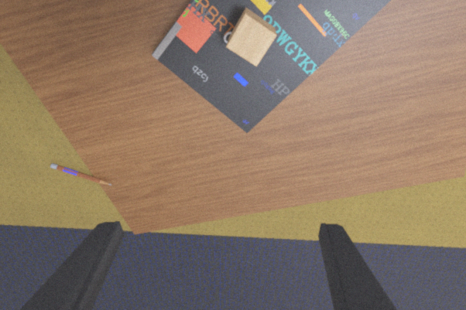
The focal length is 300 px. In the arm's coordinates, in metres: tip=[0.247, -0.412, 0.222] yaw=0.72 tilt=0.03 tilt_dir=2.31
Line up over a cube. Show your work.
Cube: at (251, 37)
Going straight down, the gripper lands at: (243, 35)
Gap right in the picture ≈ 0.008 m
Gap up in the picture ≈ -0.002 m
Picture right, in the arm's axes = (cos(yaw), sin(yaw)) = (cos(0.72), sin(0.72)) = (0.752, 0.659)
Picture up, in the arm's axes = (-sin(yaw), cos(yaw)) = (-0.659, 0.752)
Move = gap right * picture right + gap up * picture up = 0.008 * (0.752, 0.659) + (-0.002) * (-0.659, 0.752) = (0.007, 0.004) m
New position = tip + move = (0.247, -0.412) + (0.007, 0.004) = (0.254, -0.408) m
Distance to move = sqrt(0.007^2 + 0.004^2) = 0.008 m
Lined up before the move (within 0.02 m)? 0.008 < 0.02, so yes
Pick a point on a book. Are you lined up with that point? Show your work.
Book: at (296, 49)
Going straight down, the gripper lands at: (243, 35)
Gap right in the picture ≈ 0.060 m
Gap up in the picture ≈ -0.024 m
Picture right, in the arm's axes = (cos(yaw), sin(yaw)) = (cos(0.72), sin(0.72)) = (0.752, 0.659)
Picture up, in the arm's axes = (-sin(yaw), cos(yaw)) = (-0.659, 0.752)
Move = gap right * picture right + gap up * picture up = 0.060 * (0.752, 0.659) + (-0.024) * (-0.659, 0.752) = (0.061, 0.021) m
New position = tip + move = (0.247, -0.412) + (0.061, 0.021) = (0.308, -0.391) m
Distance to move = sqrt(0.061^2 + 0.021^2) = 0.065 m
Lined up (within 0.02 m)? 0.065 >= 0.02, so no
